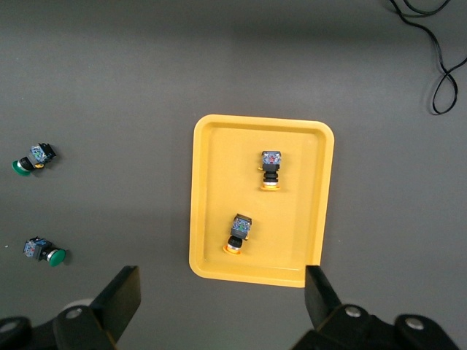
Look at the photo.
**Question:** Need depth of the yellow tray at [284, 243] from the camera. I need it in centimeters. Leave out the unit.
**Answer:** 58.7

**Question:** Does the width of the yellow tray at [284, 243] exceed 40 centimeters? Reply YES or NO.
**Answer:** NO

